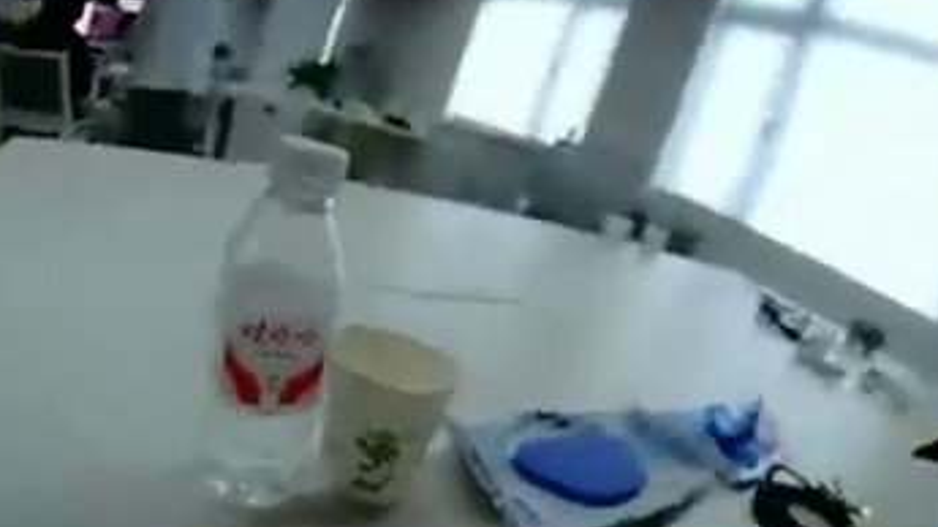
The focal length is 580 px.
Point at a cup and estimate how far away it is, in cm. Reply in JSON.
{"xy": [387, 416], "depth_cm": 26.5}
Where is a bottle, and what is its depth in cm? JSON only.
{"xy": [278, 321], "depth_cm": 22.2}
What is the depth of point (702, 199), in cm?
283.6
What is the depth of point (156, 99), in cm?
230.1
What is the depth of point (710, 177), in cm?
279.8
